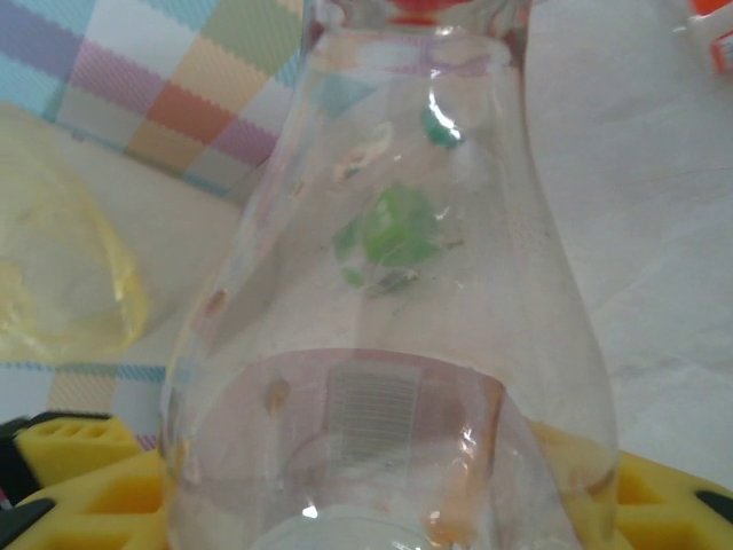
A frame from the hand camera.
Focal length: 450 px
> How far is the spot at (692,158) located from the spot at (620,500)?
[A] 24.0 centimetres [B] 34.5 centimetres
A
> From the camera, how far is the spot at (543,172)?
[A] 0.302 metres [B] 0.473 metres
A
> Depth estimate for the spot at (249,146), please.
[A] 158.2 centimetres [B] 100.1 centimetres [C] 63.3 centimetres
C
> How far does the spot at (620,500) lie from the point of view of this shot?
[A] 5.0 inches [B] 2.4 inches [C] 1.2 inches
B
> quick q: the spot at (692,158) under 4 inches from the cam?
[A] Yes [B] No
B
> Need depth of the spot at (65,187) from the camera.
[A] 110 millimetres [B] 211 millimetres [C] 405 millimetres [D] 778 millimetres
C
